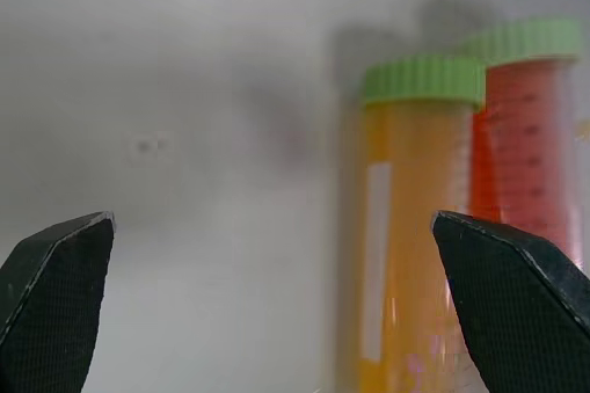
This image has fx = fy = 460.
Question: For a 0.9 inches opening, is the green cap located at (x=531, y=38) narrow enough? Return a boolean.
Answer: true

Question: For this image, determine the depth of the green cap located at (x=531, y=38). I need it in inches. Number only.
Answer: 5

